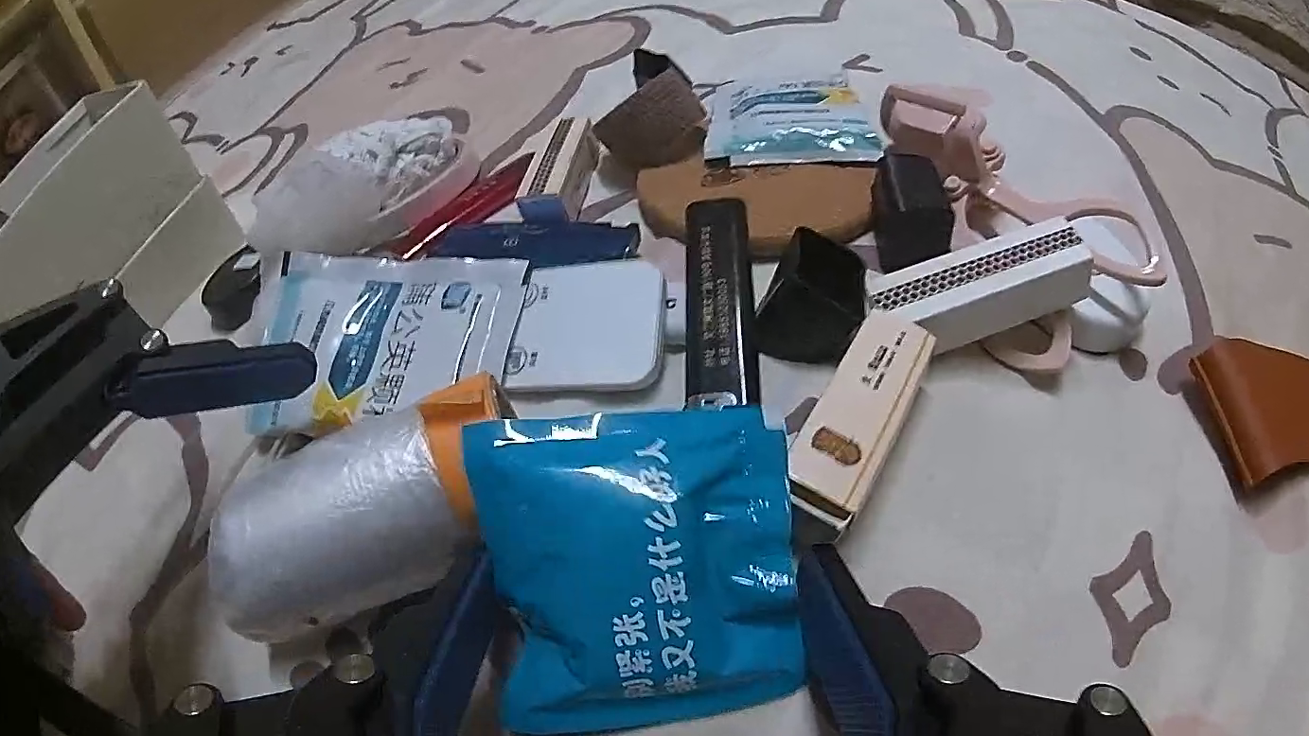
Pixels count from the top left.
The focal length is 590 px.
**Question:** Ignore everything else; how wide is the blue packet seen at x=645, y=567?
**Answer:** Around 2.3 inches.

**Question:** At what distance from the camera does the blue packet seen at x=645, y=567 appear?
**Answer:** Around 4.1 inches.

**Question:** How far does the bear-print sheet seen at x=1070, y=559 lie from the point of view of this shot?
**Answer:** Around 4.4 inches.

